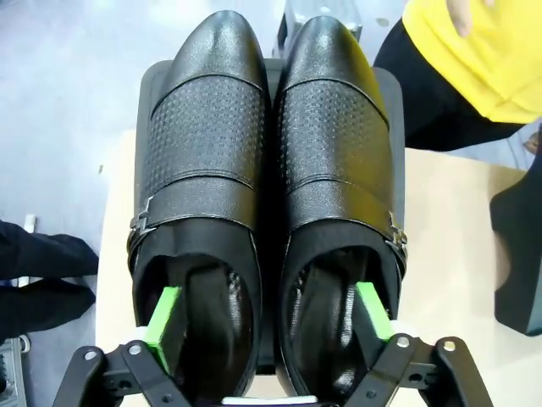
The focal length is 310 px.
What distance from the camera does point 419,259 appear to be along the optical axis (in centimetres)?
31.8

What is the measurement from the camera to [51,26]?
4.795ft

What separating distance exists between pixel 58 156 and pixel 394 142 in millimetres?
1551

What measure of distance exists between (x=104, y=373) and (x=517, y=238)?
1.344 feet

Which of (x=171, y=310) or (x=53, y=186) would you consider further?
(x=53, y=186)

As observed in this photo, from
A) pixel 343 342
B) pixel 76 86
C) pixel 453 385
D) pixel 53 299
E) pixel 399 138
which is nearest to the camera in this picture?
pixel 453 385

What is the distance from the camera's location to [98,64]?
137.6cm

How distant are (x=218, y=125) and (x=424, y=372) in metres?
0.150

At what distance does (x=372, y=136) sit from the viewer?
0.549ft

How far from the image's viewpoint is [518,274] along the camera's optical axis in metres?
0.277

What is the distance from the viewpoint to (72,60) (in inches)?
54.48

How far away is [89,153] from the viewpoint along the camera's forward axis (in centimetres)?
126.3

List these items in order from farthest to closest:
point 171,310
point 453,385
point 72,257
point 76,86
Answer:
point 76,86 > point 72,257 > point 171,310 > point 453,385

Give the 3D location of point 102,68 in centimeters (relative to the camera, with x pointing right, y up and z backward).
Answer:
(-91.3, 75.6, -137.0)

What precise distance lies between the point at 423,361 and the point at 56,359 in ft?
5.046

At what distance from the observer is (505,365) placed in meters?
0.288

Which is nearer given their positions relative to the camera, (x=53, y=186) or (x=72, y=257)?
(x=72, y=257)

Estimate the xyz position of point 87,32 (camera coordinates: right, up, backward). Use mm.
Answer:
(-1130, 1083, -1437)

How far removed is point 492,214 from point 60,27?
7.810ft

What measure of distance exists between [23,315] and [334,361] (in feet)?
3.094

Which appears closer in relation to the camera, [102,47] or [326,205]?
[326,205]

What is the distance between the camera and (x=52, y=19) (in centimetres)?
148.0

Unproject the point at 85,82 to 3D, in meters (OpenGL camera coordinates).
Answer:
(-0.992, 0.673, -1.347)
